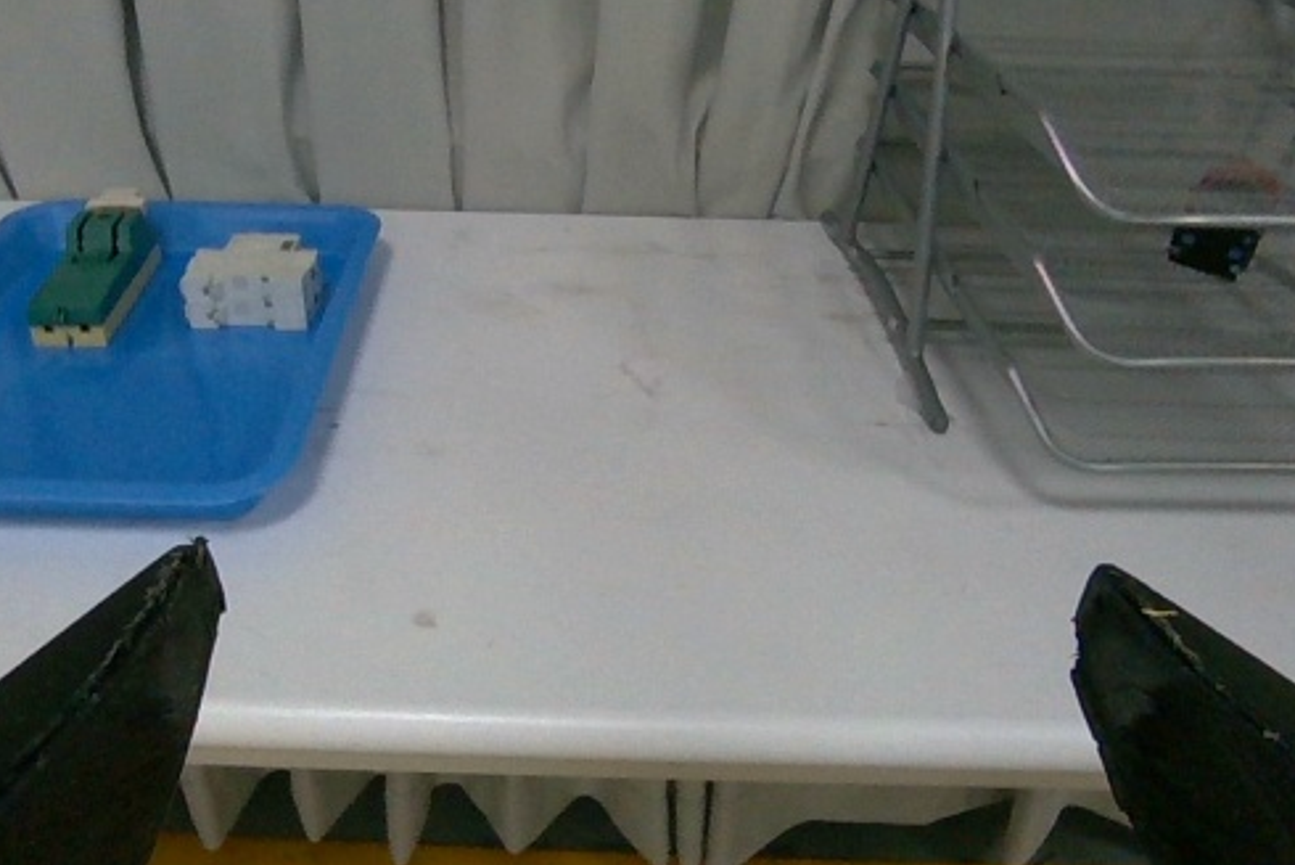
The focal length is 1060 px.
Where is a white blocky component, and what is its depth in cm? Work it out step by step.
Location: (257, 279)
Opposite edges: (181, 281), (321, 281)
Size in pixels = 321 - 181 = 140 px
Physical size: about 8.3 cm
Depth = focal length * physical size / size in pixels = 1060 * 8.3 / 140 = 62.8 cm
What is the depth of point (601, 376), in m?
0.62
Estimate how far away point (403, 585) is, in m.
0.47
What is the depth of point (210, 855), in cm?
103.3
